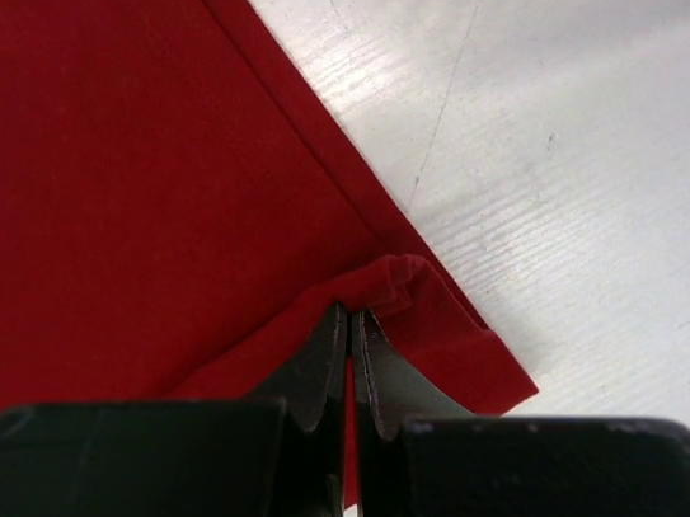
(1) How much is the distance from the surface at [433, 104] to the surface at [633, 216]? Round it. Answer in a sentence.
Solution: Measured in 3D, the distance from the surface at [433, 104] to the surface at [633, 216] is 3 in.
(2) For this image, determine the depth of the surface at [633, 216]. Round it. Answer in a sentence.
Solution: The surface at [633, 216] lies at roughly 7 in from the camera.
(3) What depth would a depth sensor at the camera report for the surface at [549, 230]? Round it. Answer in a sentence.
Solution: From the lens, the surface at [549, 230] is about 7 in away.
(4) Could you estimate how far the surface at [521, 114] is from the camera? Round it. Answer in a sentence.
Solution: The surface at [521, 114] has a depth from the camera of 7 in.
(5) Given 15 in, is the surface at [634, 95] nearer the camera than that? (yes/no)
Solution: Yes
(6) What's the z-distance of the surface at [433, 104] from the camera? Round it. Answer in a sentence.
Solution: The range from the camera to the surface at [433, 104] is 7 in.
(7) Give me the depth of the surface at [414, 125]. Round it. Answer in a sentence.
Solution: The picture puts the surface at [414, 125] at a depth of 7 in.
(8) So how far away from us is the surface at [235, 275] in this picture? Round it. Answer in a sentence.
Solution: Relative to the camera, the surface at [235, 275] sits at a depth of 8 in.
